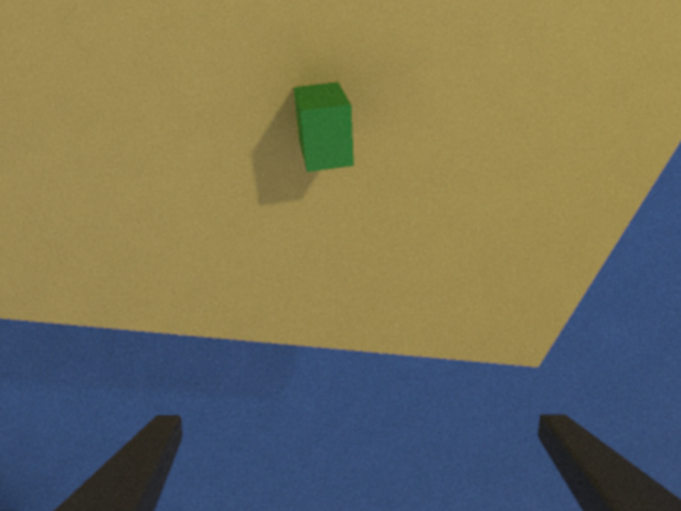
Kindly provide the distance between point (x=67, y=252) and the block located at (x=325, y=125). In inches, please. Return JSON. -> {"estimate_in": 10.2}
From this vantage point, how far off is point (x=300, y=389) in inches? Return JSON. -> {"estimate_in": 65.6}
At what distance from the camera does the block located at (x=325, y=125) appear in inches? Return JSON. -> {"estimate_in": 14.1}
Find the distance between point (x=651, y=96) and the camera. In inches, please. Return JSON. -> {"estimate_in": 17.8}
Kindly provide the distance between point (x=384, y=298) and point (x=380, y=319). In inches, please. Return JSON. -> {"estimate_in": 1.1}
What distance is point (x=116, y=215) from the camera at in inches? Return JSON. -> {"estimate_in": 17.0}
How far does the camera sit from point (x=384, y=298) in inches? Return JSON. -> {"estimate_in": 21.0}
